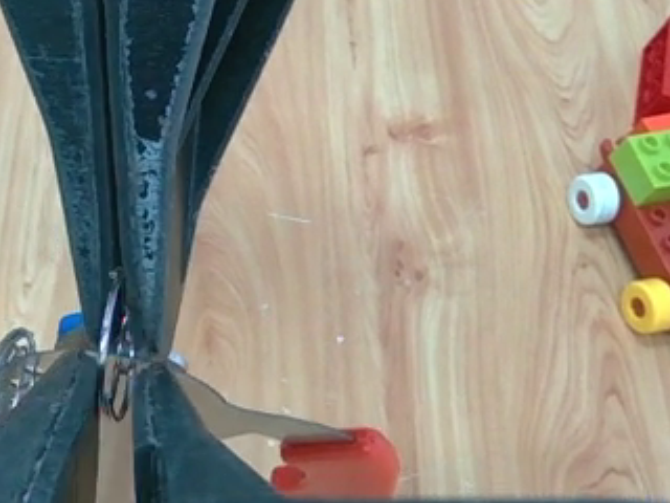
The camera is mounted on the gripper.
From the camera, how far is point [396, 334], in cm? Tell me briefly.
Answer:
In this image, the depth of point [396, 334] is roughly 46.5 centimetres.
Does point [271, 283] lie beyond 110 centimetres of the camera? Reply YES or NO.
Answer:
NO
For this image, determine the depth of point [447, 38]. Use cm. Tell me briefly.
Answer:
Point [447, 38] has a depth from the camera of 57.0 centimetres.
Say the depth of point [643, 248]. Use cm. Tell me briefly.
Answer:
In camera coordinates, point [643, 248] has a depth of 50.5 centimetres.
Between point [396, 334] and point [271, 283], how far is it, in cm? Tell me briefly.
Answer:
A string stretched from point [271, 283] to point [396, 334] would measure 6.7 centimetres.
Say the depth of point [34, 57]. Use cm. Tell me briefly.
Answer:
Relative to the camera, point [34, 57] sits at a depth of 12.1 centimetres.
